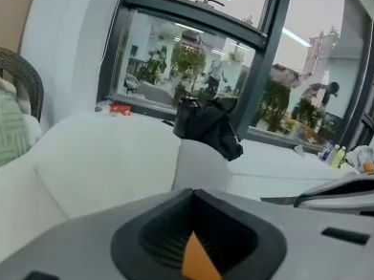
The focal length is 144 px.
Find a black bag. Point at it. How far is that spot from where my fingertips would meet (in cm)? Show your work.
Where the fingertips would meet: pixel (202, 187), depth ~ 11.0 cm
Black bag: pixel (207, 127), depth ~ 60.8 cm
Ahead = object depth - fingertip depth = 60.8 - 11.0 = 49.8 cm
Right of the fingertips ~ 5.8 cm
Down from the fingertips ~ -2.6 cm
Distance = sqrt(ahead**2 + right**2 + down**2) = sqrt(49.8**2 + 5.8**2 + (-2.6)**2) = 50.2 cm
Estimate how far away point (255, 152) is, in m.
0.871
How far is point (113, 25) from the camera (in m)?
0.640
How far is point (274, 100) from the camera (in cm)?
102.6
